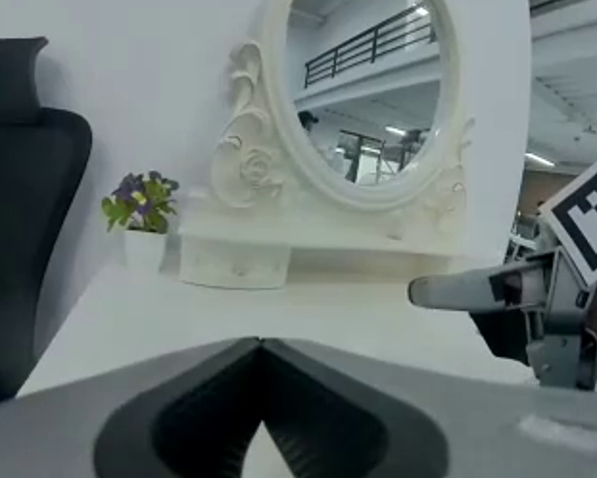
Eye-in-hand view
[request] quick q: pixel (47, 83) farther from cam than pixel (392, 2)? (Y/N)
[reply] N
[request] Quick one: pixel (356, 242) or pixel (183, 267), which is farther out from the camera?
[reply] Pixel (356, 242)
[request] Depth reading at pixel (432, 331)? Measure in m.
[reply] 0.436 meters
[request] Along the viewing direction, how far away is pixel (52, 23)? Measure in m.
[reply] 0.363 meters
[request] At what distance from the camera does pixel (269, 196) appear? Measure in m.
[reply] 0.540 meters
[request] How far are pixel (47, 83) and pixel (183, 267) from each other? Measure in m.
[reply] 0.484 meters
